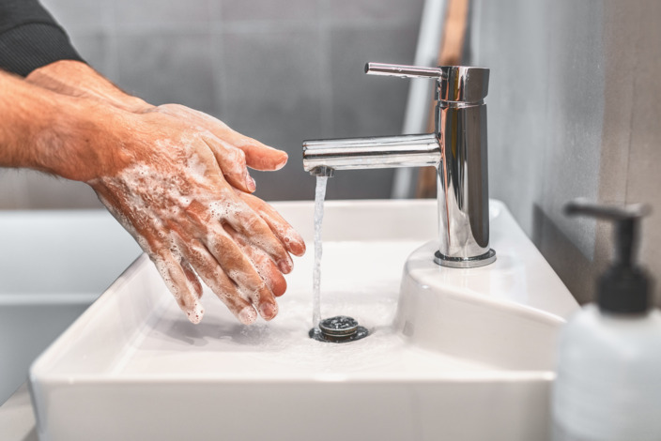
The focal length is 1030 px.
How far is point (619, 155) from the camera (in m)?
0.973
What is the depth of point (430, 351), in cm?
105.3
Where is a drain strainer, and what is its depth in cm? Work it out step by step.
Location: (338, 330)
Opposite edges: (308, 333), (366, 329)
Size in pixels = √((366 - 308)² + (333 - 329)²) = 58 px
Actual size ≈ 6.3 cm
Depth = focal length × actual size / size in pixels = 1030 × 6.3 / 58 = 111.9 cm
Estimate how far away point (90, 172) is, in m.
1.058
